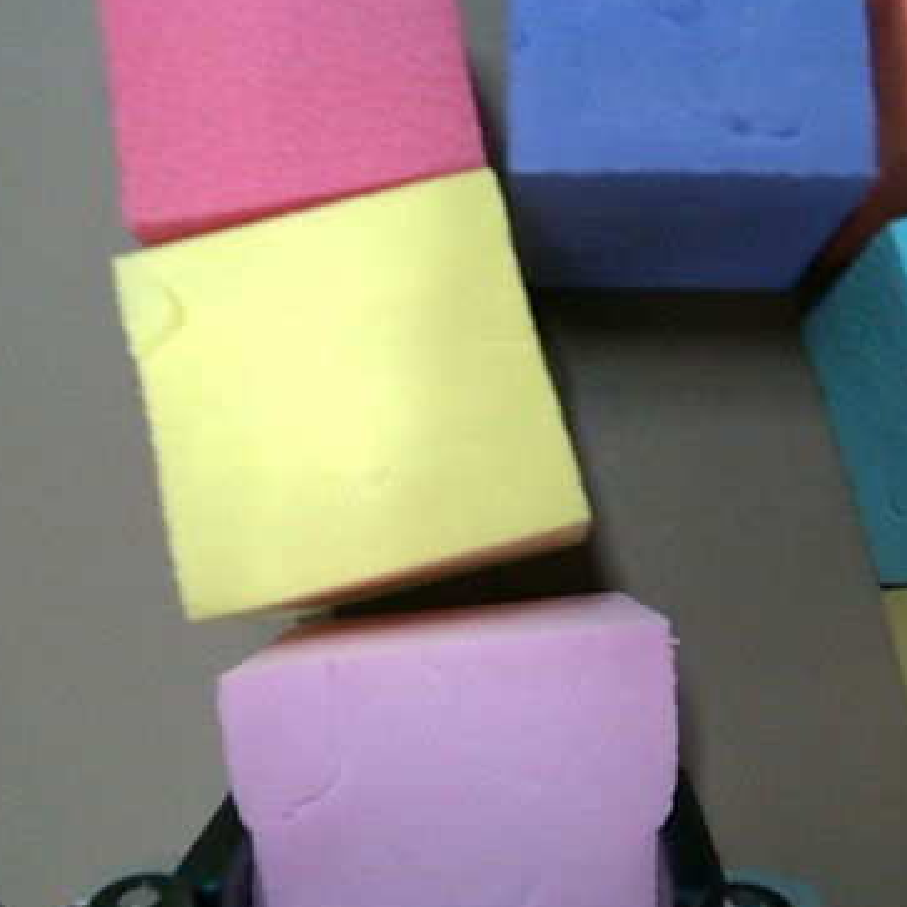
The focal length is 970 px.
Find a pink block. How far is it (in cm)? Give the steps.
Location: (280, 18)
Edges: (110, 73), (456, 10)
Size in the image = √((456 − 110)² + (73 − 10)²) = 352 px
True size ≈ 5.8 cm
Depth = focal length × true size / size in the image = 970 × 5.8 / 352 = 16.0 cm
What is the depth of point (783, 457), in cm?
20.7
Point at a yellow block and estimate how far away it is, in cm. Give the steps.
Location: (357, 427)
Edges: (155, 447), (539, 352)
Size in the image = √((539 − 155)² + (447 − 352)²) = 396 px
True size ≈ 6.1 cm
Depth = focal length × true size / size in the image = 970 × 6.1 / 396 = 14.9 cm
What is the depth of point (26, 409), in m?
0.213
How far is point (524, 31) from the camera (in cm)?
15.6
